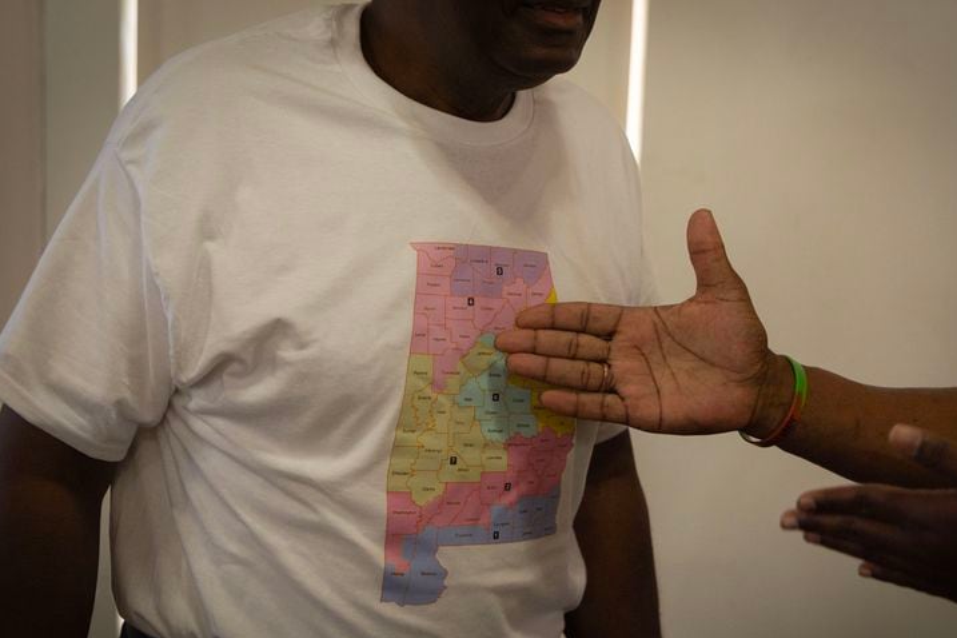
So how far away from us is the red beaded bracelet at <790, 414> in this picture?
Close to 123.5 cm.
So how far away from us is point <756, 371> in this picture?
Close to 122.6 cm.
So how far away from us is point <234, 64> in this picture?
Close to 115.2 cm.
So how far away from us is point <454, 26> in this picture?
Close to 116.3 cm.
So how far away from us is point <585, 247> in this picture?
Close to 124.1 cm.
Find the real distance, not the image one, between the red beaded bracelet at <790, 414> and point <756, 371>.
approx 4.5 cm
